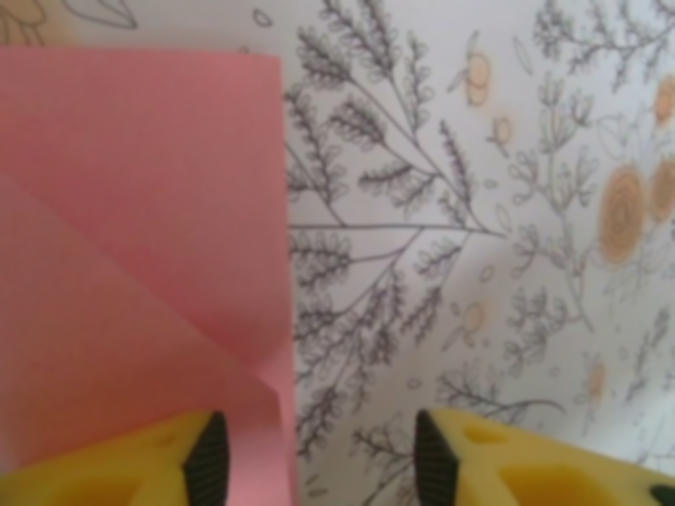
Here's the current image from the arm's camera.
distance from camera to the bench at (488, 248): 162 mm
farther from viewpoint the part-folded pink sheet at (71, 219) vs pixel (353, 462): pixel (353, 462)
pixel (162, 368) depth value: 95 mm
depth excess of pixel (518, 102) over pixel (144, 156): 72 mm
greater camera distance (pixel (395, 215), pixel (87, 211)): pixel (395, 215)
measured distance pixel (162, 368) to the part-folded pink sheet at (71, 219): 30 mm
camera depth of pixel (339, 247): 124 mm
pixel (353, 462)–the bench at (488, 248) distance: 71 mm
